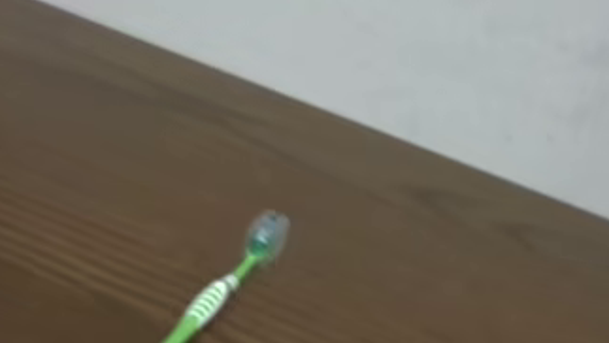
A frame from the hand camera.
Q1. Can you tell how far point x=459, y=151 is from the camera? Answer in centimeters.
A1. Looks like 60.4 cm.

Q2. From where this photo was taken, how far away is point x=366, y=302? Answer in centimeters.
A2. 38.5 cm from the camera.

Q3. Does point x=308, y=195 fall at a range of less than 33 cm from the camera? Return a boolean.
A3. False

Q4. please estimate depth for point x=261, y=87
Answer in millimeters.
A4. Close to 648 mm.

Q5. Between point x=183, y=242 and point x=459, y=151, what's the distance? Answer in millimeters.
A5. I'd say 315 mm.

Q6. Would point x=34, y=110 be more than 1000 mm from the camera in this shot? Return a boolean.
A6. False

